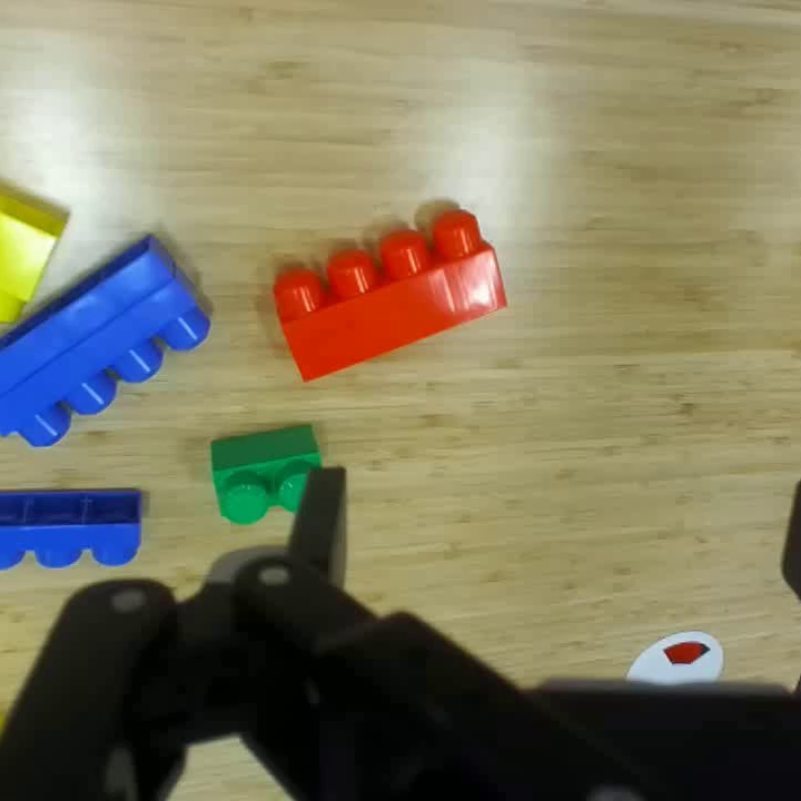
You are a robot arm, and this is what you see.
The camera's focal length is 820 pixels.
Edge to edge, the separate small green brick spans 6 cm.
